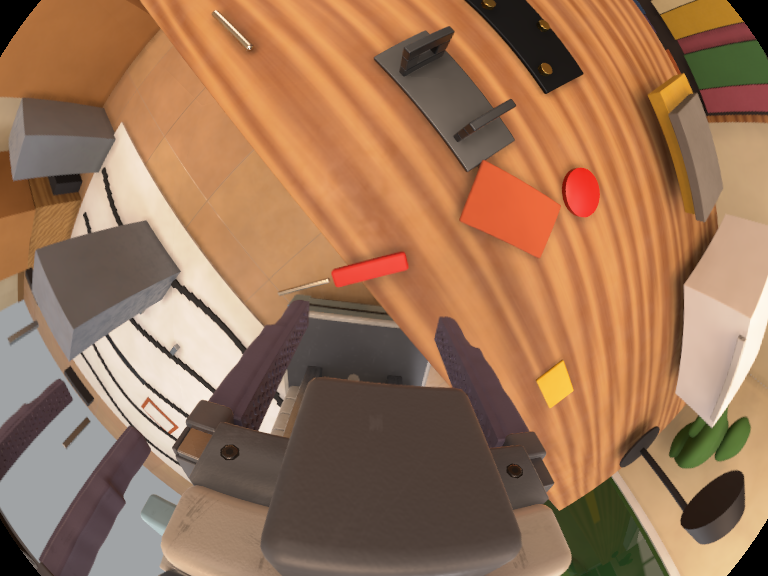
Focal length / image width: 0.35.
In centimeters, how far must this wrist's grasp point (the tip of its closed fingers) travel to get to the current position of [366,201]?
17.7

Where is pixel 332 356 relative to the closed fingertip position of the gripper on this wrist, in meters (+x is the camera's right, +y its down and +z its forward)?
(-0.178, 0.225, 0.769)

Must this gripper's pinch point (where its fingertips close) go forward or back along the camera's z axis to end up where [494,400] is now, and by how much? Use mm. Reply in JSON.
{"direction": "back", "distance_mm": 76}

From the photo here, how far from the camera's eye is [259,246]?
102.1 centimetres

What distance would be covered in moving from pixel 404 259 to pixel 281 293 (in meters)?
0.157

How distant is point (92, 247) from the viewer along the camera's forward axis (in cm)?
58.5

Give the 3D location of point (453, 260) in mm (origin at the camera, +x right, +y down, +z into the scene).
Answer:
(85, -34, 322)

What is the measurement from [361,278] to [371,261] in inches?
0.91

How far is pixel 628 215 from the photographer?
30.1 cm

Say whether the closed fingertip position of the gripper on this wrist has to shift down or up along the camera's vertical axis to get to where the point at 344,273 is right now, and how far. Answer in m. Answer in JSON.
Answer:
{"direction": "up", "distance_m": 0.037}

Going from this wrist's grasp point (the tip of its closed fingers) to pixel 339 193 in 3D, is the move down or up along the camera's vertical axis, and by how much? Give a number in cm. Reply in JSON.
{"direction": "up", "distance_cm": 12.9}

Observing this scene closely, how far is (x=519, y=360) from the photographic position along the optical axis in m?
0.375

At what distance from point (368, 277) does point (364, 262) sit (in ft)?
0.059

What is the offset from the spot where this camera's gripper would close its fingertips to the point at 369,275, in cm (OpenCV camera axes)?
(-1.0, -3.5, 14.4)

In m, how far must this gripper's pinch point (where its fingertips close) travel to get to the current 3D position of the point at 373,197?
0.179

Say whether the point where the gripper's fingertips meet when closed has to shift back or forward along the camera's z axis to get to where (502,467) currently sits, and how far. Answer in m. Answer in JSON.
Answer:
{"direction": "back", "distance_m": 0.116}

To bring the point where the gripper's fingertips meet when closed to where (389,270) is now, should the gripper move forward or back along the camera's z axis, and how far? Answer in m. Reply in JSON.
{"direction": "forward", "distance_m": 0.142}

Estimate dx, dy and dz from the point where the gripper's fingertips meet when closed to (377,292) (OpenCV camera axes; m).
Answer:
(-0.001, -0.015, 0.166)

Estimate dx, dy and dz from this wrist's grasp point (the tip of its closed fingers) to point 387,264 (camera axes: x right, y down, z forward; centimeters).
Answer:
(1.1, -4.8, 14.0)

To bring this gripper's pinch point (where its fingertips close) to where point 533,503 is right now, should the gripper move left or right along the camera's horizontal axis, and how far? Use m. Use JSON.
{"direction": "right", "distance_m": 0.040}
